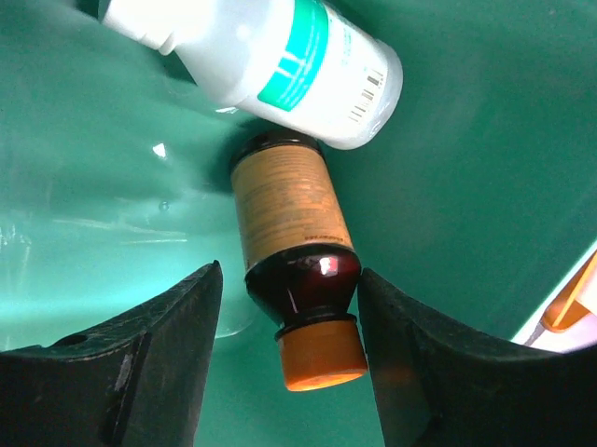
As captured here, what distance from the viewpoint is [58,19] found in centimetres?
11.3

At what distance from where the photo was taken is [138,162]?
0.496ft

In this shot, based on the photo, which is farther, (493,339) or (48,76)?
(48,76)

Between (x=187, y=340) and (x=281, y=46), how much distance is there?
0.092 m

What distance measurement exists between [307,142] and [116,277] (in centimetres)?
11.3

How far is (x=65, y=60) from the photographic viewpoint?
0.120 m

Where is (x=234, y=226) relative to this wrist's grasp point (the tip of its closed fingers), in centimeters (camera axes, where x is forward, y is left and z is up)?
(4.5, 2.9, 1.8)

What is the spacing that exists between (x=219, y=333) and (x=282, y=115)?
161 mm

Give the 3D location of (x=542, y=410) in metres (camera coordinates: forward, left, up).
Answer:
(0.043, -0.030, -0.022)

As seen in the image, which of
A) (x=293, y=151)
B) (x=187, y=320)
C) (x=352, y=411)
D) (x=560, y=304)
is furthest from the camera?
(x=560, y=304)

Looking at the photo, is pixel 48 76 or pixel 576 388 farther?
pixel 48 76

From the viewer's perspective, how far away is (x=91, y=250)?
0.164 metres

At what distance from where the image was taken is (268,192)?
0.479 feet

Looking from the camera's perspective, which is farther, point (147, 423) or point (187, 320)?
point (187, 320)

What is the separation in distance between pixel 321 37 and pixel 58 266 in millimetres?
145

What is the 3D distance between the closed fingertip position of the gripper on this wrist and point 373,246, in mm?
47

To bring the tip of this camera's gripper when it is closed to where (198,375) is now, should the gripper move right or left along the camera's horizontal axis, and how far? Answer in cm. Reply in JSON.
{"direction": "left", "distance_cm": 2.8}

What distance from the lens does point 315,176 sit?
0.153m

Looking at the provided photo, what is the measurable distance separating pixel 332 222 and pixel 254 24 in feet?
0.240

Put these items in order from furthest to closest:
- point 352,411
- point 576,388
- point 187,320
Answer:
point 352,411 > point 187,320 > point 576,388

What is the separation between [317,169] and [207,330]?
0.079 meters

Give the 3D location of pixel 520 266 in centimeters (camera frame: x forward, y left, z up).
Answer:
(12.5, -7.8, -1.4)

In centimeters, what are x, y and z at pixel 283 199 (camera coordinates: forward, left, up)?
(14.3, 0.3, 1.0)

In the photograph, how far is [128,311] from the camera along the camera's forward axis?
9.3 cm

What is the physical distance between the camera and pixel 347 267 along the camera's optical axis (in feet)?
0.445

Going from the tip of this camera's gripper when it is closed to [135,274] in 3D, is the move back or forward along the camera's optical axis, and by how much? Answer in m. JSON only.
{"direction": "forward", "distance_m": 0.033}

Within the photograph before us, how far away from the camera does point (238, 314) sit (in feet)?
0.782
